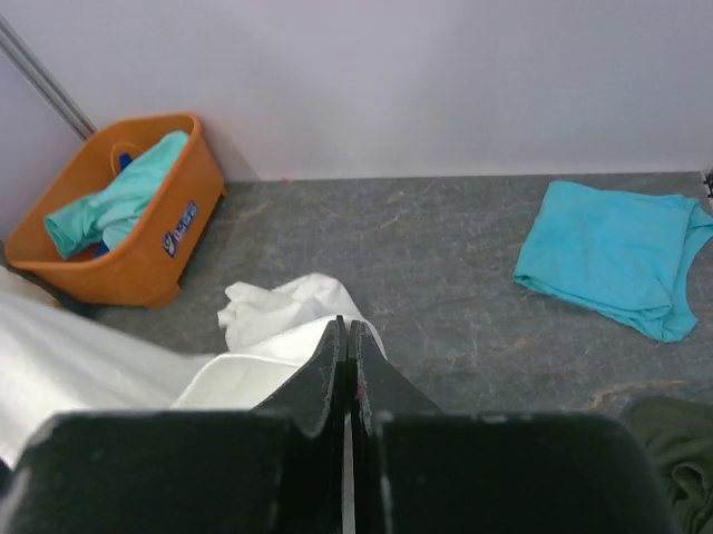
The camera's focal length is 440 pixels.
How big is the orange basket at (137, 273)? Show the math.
Actual size: about 39.3 cm
Edges: (77, 297), (170, 114)
Apparent size = sqrt((170 - 77)^2 + (297 - 114)^2) = 205 px
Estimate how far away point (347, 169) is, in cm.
88.1
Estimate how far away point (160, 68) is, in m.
0.783
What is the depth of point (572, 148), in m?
0.728
